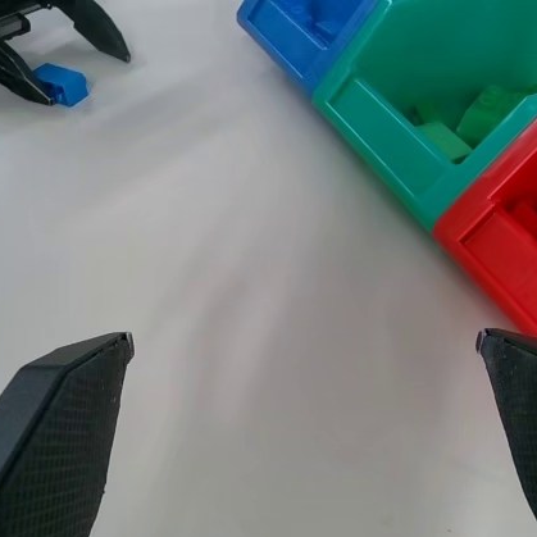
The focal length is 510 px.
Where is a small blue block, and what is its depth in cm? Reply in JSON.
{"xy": [64, 83], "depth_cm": 30.9}
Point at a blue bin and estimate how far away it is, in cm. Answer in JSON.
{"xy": [304, 32], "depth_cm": 29.5}
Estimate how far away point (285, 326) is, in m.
0.224
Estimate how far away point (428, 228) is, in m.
0.222
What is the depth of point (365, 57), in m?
0.262
